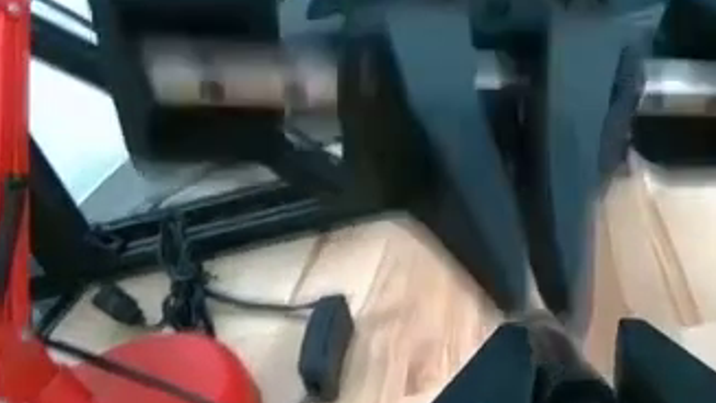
Which of the two, the point at <439, 106> or the point at <388, 340>, is further from the camera? Tell me briefly.
Farther: the point at <388, 340>
Q: distance between the point at <101, 366> and the point at <174, 250>, in cm? Roughly is fine. Tell me briefly.
Close to 14 cm.
Work out which of the point at <463, 380> and the point at <7, 314> is closer to the camera. Tell me briefly.
The point at <463, 380>, I think.
When you look at this picture and think about how far things are from the camera, which would you say is nearer, the point at <174, 250> or the point at <101, 366>? Answer in a sentence.
The point at <101, 366> is in front.
Tell me how far into the scene the point at <484, 334> sits, measured from the camera. Use cm. Roughly is fine. Answer in a sentence.
The camera is 35 cm from the point at <484, 334>.
I'd like to know the distance between the point at <7, 314> and the point at <463, 380>. Use cm. Roughly is fine. Tell me briefly.
Somewhere around 33 cm.
